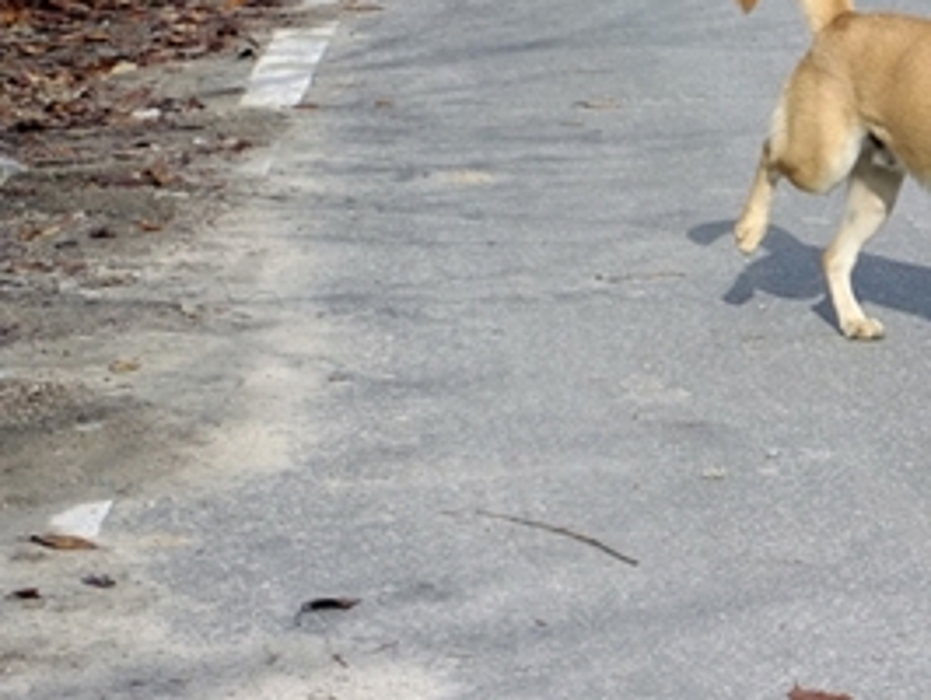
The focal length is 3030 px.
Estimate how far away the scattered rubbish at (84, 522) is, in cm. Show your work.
Endpoints: (48, 520), (106, 520)
True span ≈ 10.3 cm
Span in pixels = 106 − 48 = 58 px
Depth = focal length × true span ÷ span in pixels = 3030 × 10.3 ÷ 58 = 538.1 cm
